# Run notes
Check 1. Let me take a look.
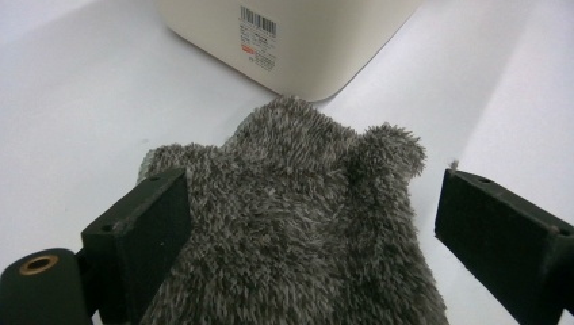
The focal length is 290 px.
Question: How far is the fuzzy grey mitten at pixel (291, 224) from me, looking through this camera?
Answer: 0.128 m

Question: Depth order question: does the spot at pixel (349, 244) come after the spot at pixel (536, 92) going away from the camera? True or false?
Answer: false

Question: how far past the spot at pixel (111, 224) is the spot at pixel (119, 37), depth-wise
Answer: 0.179 m

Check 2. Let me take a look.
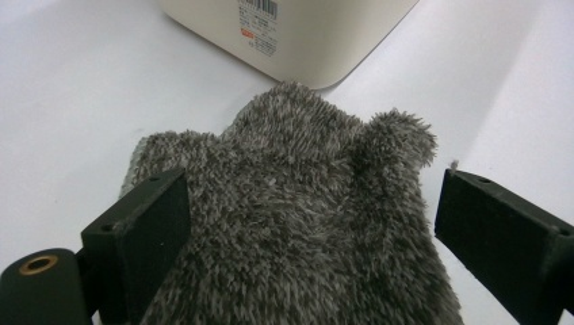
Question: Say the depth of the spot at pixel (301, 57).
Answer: 0.171 m

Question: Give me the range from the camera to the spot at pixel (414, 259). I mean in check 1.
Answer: 0.107 m

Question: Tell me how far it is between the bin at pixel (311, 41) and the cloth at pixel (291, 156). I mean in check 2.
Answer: 0.066 m

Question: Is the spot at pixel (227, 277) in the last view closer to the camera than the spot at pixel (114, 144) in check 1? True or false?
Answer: true

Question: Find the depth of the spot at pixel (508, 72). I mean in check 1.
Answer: 0.248 m

